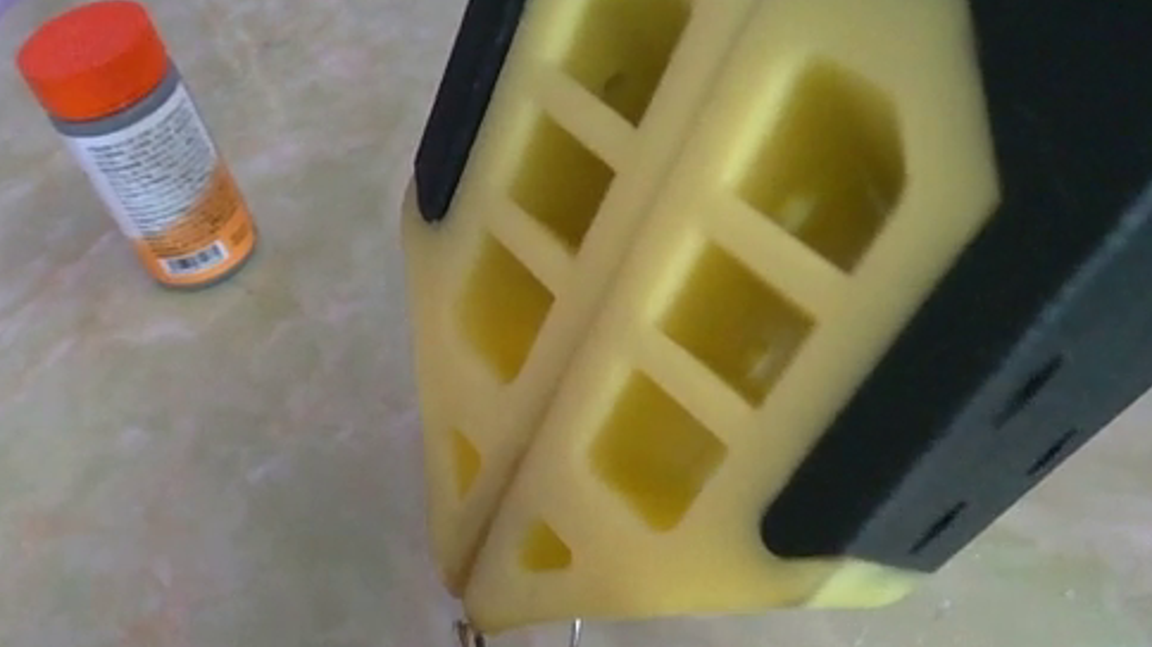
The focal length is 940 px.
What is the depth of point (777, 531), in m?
0.063
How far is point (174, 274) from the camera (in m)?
0.404
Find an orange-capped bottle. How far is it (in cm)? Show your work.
Position in the image: (101, 72)
Edge pixels: (88, 175), (199, 115)
Size in the image = √((199 - 88)² + (175 - 115)²) = 126 px
Real size ≈ 4.9 cm
Distance from the camera = focal length × real size / size in the image = 940 × 4.9 / 126 = 36.6 cm
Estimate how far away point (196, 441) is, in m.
0.363
